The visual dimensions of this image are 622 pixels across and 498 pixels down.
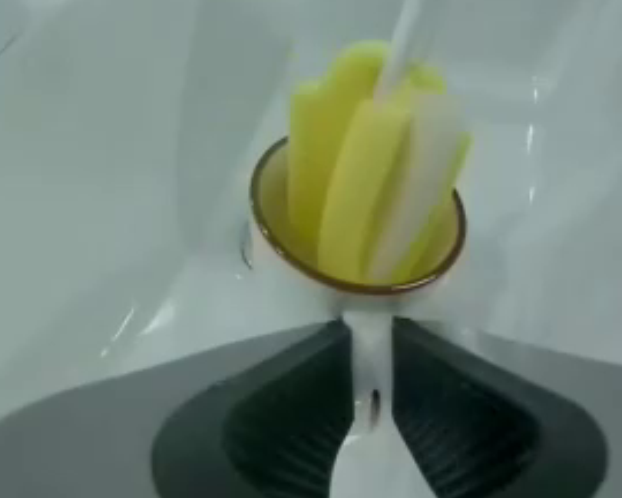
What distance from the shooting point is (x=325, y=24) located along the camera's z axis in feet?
0.777

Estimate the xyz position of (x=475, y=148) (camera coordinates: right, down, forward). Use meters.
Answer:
(0.110, -0.064, 0.207)

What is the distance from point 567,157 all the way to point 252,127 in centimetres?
22.6

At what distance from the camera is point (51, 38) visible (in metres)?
0.139

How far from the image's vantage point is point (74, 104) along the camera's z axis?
6.43 inches

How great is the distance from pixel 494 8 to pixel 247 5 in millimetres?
185

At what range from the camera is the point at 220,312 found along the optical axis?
227 millimetres

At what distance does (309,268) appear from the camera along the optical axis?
0.117 metres

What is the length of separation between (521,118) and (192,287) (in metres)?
0.254

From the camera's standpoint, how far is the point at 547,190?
18.5 cm

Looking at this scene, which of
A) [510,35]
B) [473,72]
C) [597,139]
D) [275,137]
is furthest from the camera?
[275,137]

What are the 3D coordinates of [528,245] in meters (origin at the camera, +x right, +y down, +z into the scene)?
(0.129, 0.003, 0.186)

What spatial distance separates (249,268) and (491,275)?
0.153 meters

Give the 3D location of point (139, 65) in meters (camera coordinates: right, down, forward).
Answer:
(-0.109, -0.105, 0.184)

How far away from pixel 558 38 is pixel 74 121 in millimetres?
303

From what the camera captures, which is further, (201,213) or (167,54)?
(201,213)

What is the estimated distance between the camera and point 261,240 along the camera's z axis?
0.122 m

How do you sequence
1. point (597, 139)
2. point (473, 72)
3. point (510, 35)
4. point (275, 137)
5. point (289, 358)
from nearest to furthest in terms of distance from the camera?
point (289, 358) → point (597, 139) → point (510, 35) → point (473, 72) → point (275, 137)

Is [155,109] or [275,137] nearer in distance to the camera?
[155,109]

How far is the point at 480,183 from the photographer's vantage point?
0.665 feet

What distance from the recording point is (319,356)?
102 mm

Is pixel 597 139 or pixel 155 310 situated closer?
pixel 597 139

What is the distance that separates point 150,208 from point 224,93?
9.8cm
